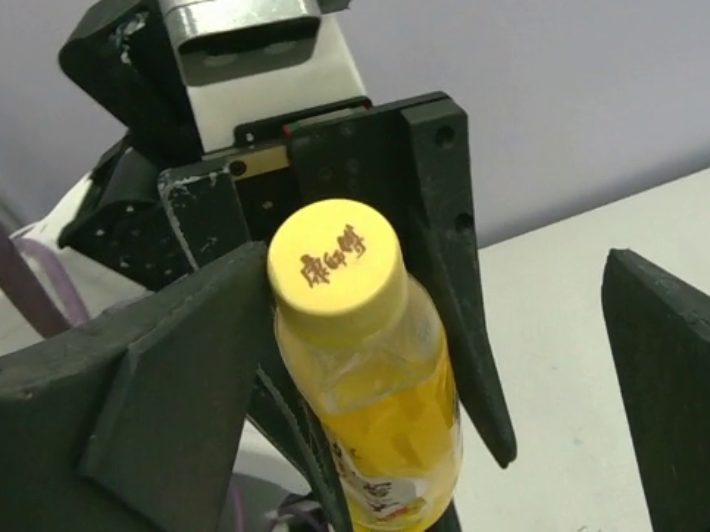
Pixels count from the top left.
side-to-side offset of the yellow juice bottle seen at <360, 334> from fingertips
Left: 17mm.
How far away from the fingertips is the yellow cap seen at <335, 252>?
24mm.
